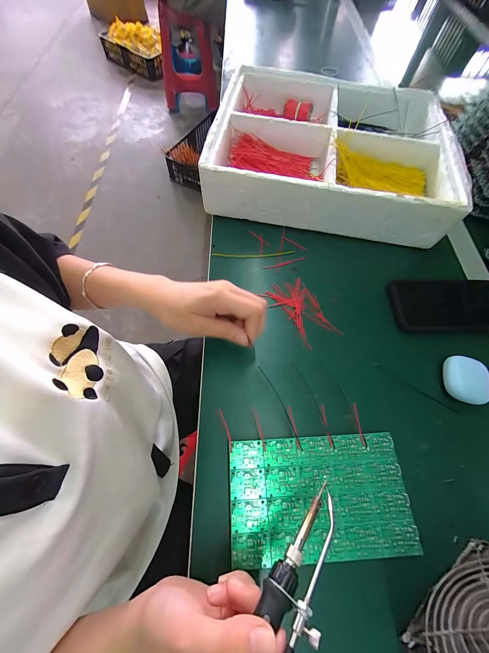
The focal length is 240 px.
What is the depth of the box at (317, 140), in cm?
41.8
